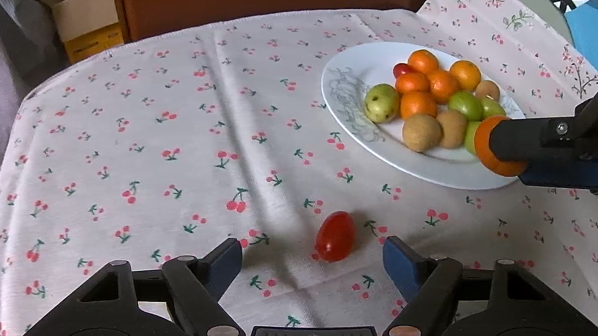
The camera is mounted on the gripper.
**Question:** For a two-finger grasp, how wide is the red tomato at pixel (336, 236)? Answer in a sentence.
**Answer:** A grasp on the red tomato at pixel (336, 236) requires a jaw opening of about 2.1 centimetres.

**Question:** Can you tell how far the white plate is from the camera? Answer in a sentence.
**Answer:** Relative to the camera, the white plate sits at a depth of 28.6 centimetres.

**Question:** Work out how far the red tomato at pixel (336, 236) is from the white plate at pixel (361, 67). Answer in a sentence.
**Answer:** The direct distance between the red tomato at pixel (336, 236) and the white plate at pixel (361, 67) works out to 18.5 centimetres.

